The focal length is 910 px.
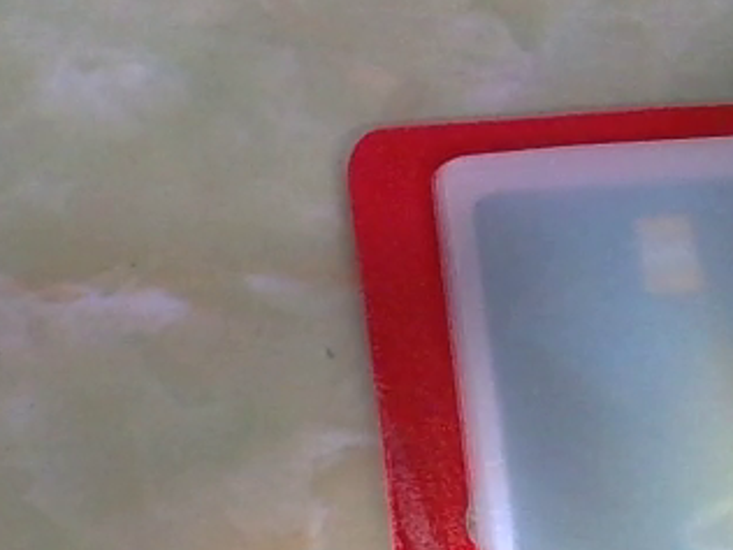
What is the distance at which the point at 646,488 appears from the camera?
0.426 feet

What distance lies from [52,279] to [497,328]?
0.061m

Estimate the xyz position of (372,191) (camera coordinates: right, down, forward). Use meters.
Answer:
(0.001, -0.012, 0.128)

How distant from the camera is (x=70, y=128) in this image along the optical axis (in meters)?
0.121

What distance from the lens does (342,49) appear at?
0.131 m

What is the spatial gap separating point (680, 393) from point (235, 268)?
66 mm

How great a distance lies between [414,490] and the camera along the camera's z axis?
0.122m

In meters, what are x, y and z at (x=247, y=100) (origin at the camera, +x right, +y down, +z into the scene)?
(-0.017, -0.024, 0.127)

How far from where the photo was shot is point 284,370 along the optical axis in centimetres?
12.2

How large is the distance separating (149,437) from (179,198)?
3.2 centimetres

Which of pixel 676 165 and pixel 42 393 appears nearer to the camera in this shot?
pixel 42 393

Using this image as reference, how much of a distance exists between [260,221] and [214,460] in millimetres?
33

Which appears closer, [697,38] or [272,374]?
[272,374]

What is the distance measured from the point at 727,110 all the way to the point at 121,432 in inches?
3.95

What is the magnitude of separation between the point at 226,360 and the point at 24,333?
1.05 inches

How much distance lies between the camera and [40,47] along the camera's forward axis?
0.400 ft

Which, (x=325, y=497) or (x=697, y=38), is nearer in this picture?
(x=325, y=497)

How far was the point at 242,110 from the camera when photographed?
12.6cm

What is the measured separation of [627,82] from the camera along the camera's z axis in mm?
139

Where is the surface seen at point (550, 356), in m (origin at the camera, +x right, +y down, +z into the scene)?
(0.025, 0.011, 0.129)

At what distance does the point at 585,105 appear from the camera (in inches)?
5.39
